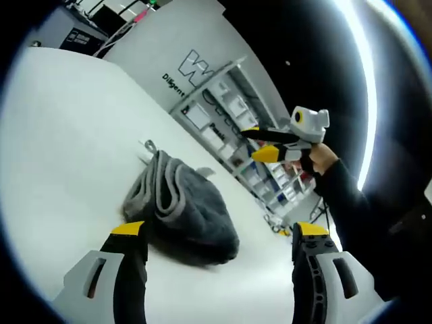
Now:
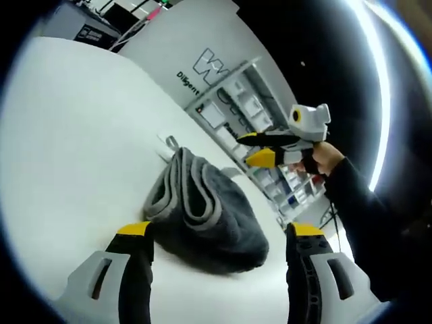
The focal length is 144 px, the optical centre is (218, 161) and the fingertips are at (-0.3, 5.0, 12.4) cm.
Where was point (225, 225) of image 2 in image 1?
[187, 216]
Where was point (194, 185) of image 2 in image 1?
[165, 183]
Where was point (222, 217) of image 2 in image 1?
[185, 210]
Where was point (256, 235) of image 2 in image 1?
[223, 228]
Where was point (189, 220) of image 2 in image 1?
[159, 213]
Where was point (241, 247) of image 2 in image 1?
[208, 238]
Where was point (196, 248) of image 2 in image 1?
[168, 239]
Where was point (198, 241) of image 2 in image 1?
[168, 232]
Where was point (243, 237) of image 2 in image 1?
[209, 229]
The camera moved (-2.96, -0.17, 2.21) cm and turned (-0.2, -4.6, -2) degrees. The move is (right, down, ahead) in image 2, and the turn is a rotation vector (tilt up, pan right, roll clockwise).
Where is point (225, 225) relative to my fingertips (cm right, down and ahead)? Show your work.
Match in image 1: (187, 216)
Lens distortion: too large to triangulate
Depth ≈ 13.1 cm
Right of the camera ≈ 0.6 cm
Down from the camera ≈ 6.2 cm
Offset = (right, down, depth) − fingertips = (0.6, 6.2, 13.1) − (-0.3, 5.0, 12.4) = (0.9, 1.2, 0.7) cm
Between the fingers? maybe
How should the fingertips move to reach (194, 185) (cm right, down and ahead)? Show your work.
Match in image 1: (165, 183)
Lens distortion: too large to triangulate
Depth ≈ 18.1 cm
Right of the camera ≈ -3.2 cm
Down from the camera ≈ 3.0 cm
Offset = (right, down, depth) − fingertips = (-3.2, 3.0, 18.1) − (-0.3, 5.0, 12.4) = (-2.9, -2.0, 5.7) cm
Between the fingers? no
